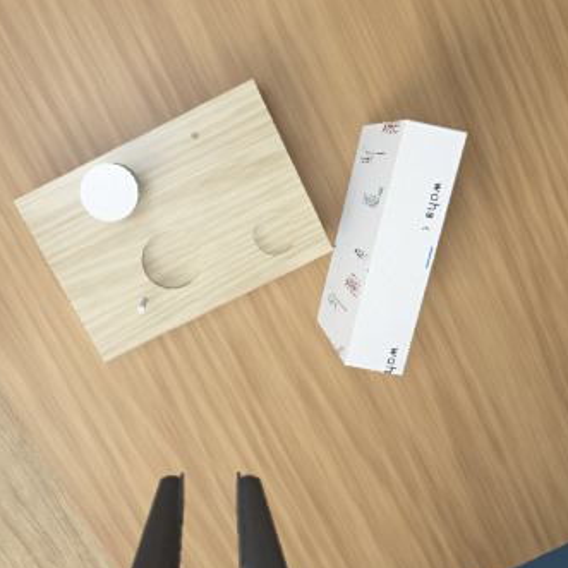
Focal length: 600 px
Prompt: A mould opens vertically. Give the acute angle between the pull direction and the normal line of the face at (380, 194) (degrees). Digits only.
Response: 89

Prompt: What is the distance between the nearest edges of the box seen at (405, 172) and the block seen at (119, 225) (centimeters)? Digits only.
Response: 1.0

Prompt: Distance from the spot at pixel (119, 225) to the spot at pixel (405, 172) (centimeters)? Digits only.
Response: 20.6

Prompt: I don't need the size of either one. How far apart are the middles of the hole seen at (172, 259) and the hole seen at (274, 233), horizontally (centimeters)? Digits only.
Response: 7.9

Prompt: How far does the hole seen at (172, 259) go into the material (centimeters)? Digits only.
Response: 0.8

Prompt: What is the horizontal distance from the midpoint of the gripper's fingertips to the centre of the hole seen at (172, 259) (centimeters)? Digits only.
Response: 3.1

